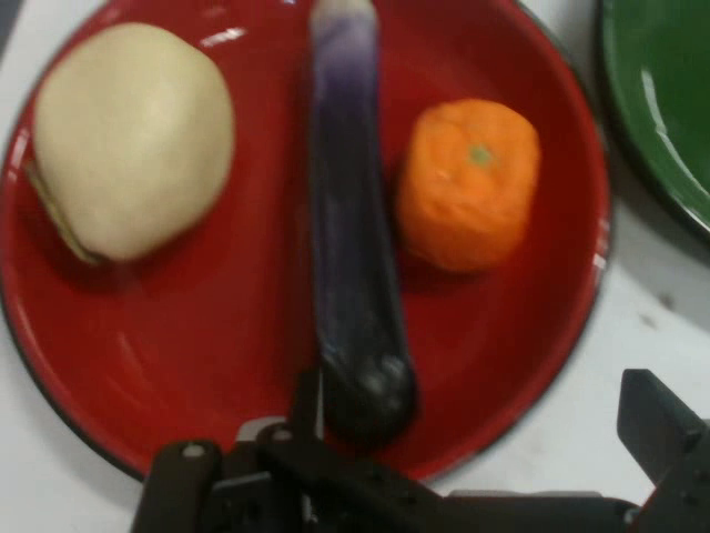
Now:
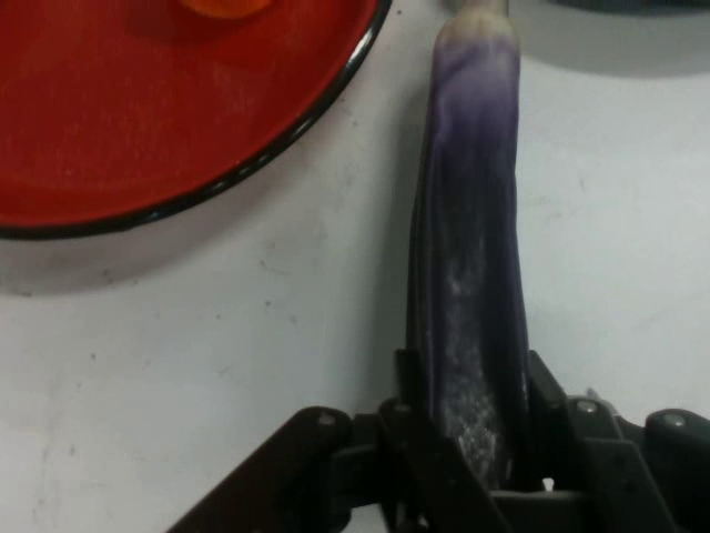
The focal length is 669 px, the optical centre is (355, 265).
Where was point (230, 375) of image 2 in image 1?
out of view
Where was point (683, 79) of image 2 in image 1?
out of view
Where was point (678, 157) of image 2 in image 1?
out of view
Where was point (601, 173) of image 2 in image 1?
out of view
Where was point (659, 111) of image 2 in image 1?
out of view
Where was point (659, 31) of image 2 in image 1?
out of view
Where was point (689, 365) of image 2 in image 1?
out of view
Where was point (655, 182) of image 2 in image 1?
out of view
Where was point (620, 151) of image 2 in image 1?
out of view
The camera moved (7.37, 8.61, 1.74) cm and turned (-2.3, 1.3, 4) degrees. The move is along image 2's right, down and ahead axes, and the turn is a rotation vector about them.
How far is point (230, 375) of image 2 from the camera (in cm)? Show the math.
Match in image 1: out of view, so can't triangulate
Estimated depth: about 23.8 cm
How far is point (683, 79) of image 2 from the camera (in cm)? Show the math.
Match in image 1: out of view, so can't triangulate
Estimated depth: about 25.1 cm
